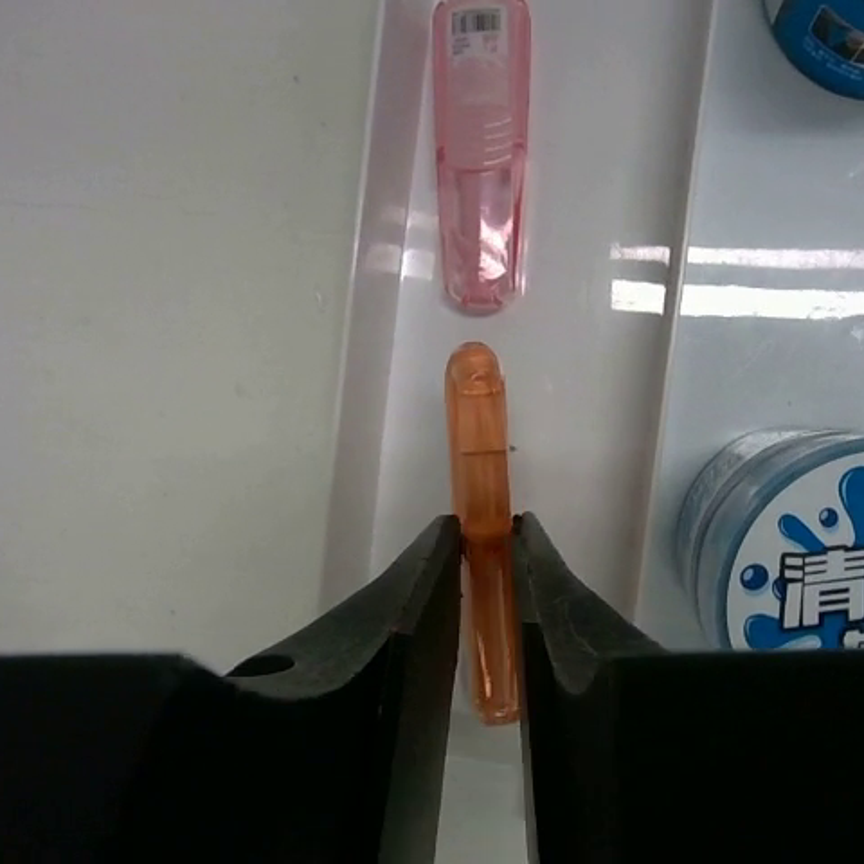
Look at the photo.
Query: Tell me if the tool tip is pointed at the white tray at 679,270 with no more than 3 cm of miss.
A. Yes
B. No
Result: B.
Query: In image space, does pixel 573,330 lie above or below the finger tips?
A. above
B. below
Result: A.
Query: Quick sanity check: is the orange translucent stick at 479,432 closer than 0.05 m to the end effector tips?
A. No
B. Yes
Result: B.
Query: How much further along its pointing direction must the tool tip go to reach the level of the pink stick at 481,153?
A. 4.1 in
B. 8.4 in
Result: A.
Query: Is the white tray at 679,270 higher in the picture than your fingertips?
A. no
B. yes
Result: B.
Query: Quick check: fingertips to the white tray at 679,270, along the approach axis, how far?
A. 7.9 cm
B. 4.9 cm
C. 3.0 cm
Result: A.
